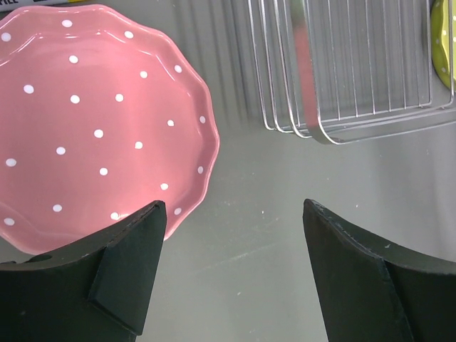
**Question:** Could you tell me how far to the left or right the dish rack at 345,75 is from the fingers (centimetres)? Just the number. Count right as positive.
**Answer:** +14.0

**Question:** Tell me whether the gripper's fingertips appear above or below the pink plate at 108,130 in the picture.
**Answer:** Below.

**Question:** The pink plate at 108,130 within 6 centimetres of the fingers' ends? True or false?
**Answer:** False.

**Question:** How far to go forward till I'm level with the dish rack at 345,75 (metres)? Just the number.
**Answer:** 0.235

